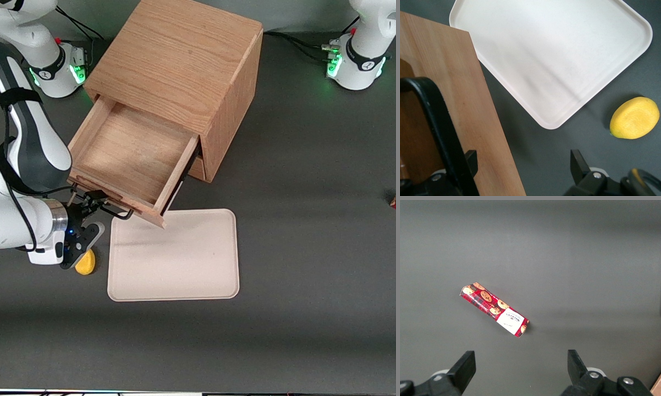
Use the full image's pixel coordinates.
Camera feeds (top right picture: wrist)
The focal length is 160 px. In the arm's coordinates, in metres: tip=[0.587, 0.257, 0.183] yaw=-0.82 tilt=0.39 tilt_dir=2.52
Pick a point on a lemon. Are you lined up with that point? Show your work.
Lemon: at (634, 118)
Where the gripper would land: (563, 104)
Offset right in the picture ≈ 0.125 m
Offset up in the picture ≈ -0.003 m
Picture right, in the arm's axes = (cos(yaw), sin(yaw)) = (cos(-0.82), sin(-0.82)) = (0.682, -0.731)
Picture up, in the arm's axes = (-sin(yaw), cos(yaw)) = (0.731, 0.682)
Move = offset right * picture right + offset up * picture up = 0.125 * (0.682, -0.731) + (-0.003) * (0.731, 0.682) = (0.083, -0.093) m
Target = tip + move = (0.587, 0.257) + (0.083, -0.093) = (0.670, 0.164) m
Length of the move = sqrt(0.083^2 + (-0.093)^2) = 0.125 m
Lined up (within 0.02 m)? 0.125 >= 0.02, so no
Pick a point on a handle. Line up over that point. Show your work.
Handle: at (436, 118)
Where the gripper would land: (563, 104)
Offset right in the picture ≈ -0.026 m
Offset up in the picture ≈ 0.053 m, after correcting for the viewing angle (in raw pixels, the point is below the landing spot)
Picture right, in the arm's axes = (cos(yaw), sin(yaw)) = (cos(-0.82), sin(-0.82)) = (0.682, -0.731)
Picture up, in the arm's axes = (-sin(yaw), cos(yaw)) = (0.731, 0.682)
Move = offset right * picture right + offset up * picture up = -0.026 * (0.682, -0.731) + 0.053 * (0.731, 0.682) = (0.021, 0.055) m
Target = tip + move = (0.587, 0.257) + (0.021, 0.055) = (0.608, 0.312) m
Length of the move = sqrt(0.021^2 + 0.055^2) = 0.059 m
Lined up before the move (within 0.02 m)? 0.059 >= 0.02, so no
